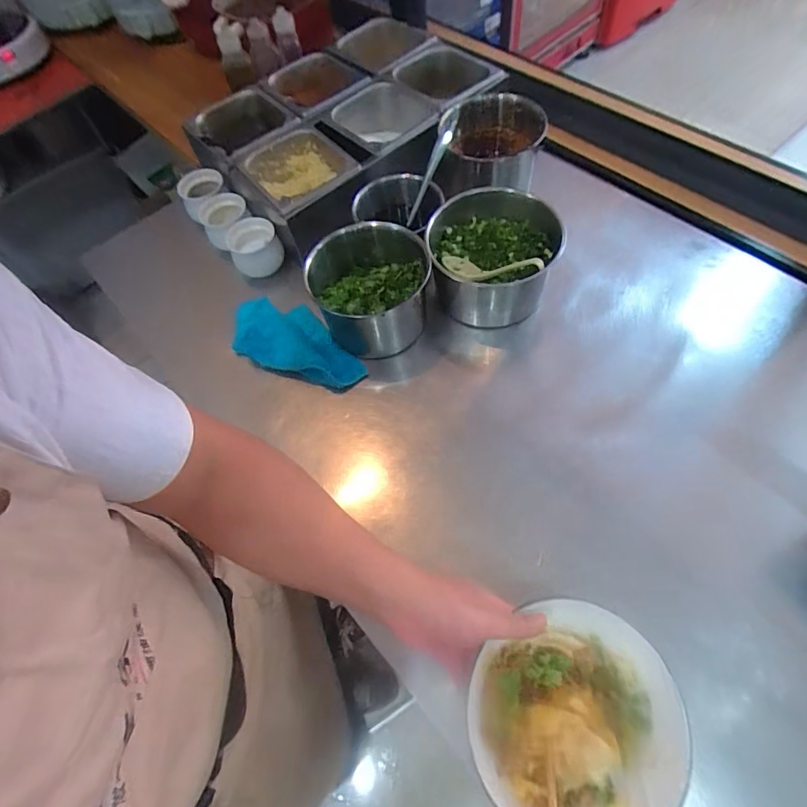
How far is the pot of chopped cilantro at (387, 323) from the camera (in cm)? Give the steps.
Edge pixels: (366, 221), (366, 360)
Real size: about 21.0 cm
Apparent size = 360 - 221 = 139 px
Focal length: about 470 px
Distance = focal length * real size / apparent size = 470 * 21.0 / 139 = 71.0 cm
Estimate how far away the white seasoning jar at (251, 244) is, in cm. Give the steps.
Edge pixels: (241, 219), (269, 277)
Real size: about 11.2 cm
Apparent size = sqrt((269 - 241)^2 + (277 - 219)^2) = 64 px
Distance = focal length * real size / apparent size = 470 * 11.2 / 64 = 82.2 cm
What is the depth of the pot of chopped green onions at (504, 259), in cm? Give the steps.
Edge pixels: (495, 187), (495, 329)
Real size: about 21.7 cm
Apparent size = 329 - 187 = 142 px
Distance = focal length * real size / apparent size = 470 * 21.7 / 142 = 71.8 cm
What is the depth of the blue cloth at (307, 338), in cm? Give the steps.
Edge pixels: (233, 328), (366, 369)
Real size: about 21.8 cm
Apparent size = sqrt((366 - 233)^2 + (369 - 328)^2) = 139 px
Distance = focal length * real size / apparent size = 470 * 21.8 / 139 = 73.7 cm
